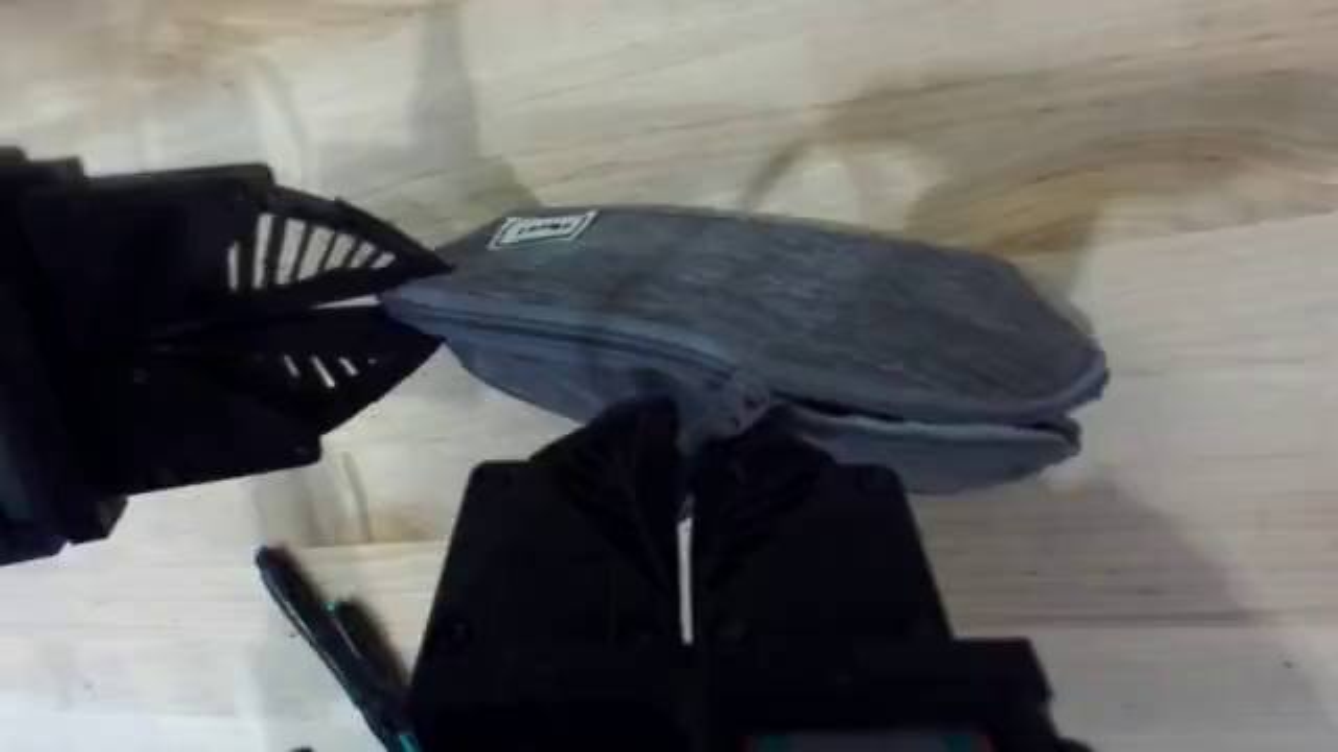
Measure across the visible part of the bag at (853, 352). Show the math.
True size ≈ 18.9 cm
Opposite edges: (453, 269), (1088, 402)
Size in pixels = √((1088 − 453)² + (402 − 269)²) = 649 px
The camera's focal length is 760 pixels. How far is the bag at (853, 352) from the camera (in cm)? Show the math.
Depth = focal length × true size / size in pixels = 760 × 18.9 / 649 = 22.1 cm
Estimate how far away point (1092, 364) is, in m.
0.21
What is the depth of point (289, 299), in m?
0.22
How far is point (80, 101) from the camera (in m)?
0.38
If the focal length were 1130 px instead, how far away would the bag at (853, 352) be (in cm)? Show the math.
Depth = focal length × true size / size in pixels = 1130 × 18.9 / 649 = 32.9 cm
